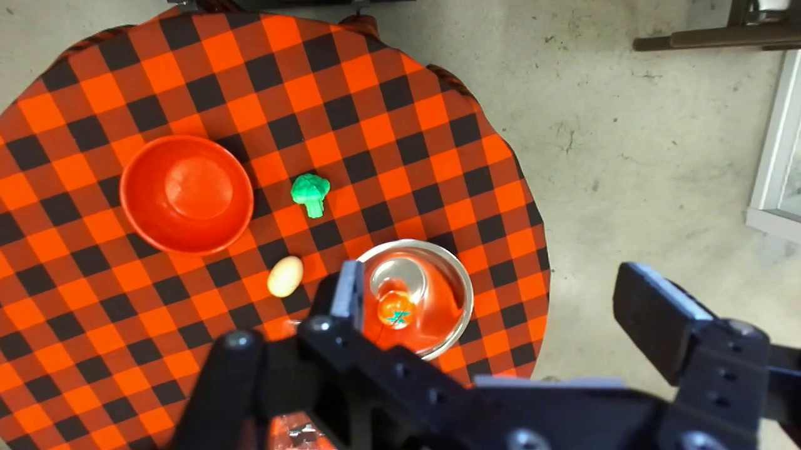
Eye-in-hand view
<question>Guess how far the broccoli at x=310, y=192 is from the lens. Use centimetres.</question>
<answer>60.2 centimetres.</answer>
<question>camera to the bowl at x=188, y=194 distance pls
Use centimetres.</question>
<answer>63.7 centimetres.</answer>
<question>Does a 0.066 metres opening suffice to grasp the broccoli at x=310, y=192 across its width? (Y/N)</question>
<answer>Y.</answer>
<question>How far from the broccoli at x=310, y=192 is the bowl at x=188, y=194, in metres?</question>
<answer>0.178 metres.</answer>
